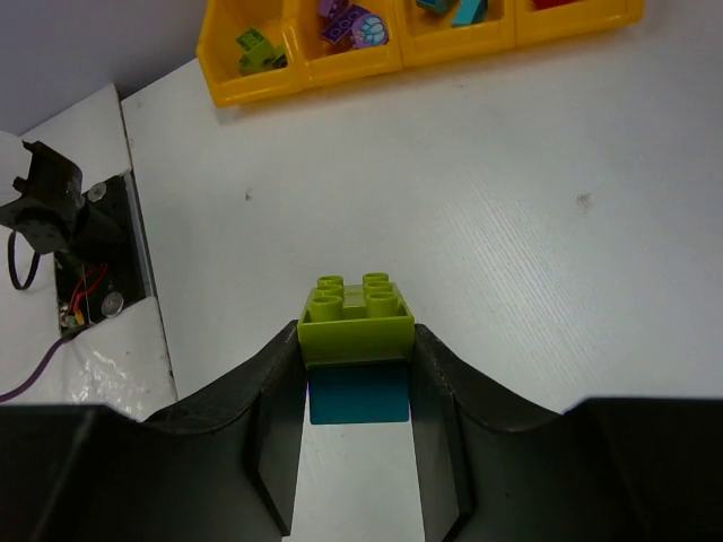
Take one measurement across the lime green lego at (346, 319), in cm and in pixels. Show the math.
Actual size ≈ 3.1 cm
Edges: (300, 322), (412, 316)
Size in the image = √((412 - 300)² + (322 - 316)²) = 112 px
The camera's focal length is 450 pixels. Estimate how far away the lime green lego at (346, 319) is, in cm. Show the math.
Distance = focal length · actual size / size in the image = 450 · 3.1 / 112 = 12.5 cm
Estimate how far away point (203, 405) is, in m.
0.079
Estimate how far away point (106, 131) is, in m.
0.636
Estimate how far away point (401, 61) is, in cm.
49.1
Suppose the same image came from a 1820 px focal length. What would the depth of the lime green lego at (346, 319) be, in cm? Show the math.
Distance = focal length · actual size / size in the image = 1820 · 3.1 / 112 = 50.4 cm
